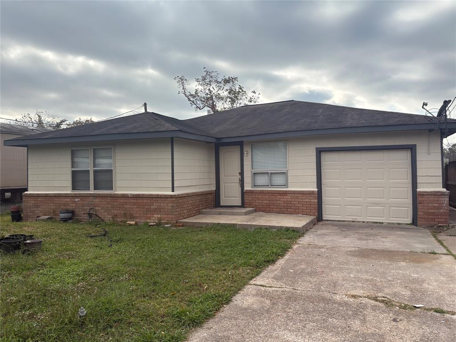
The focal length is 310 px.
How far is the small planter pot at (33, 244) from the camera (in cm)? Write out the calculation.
Edge pixels: (24, 246), (42, 243)
Physical span ≈ 32.4 cm
Span in the image = sqrt((42 - 24)^2 + (246 - 243)^2) = 18 px
Distance = focal length * physical span / span in the image = 310 * 32.4 / 18 = 558.0 cm
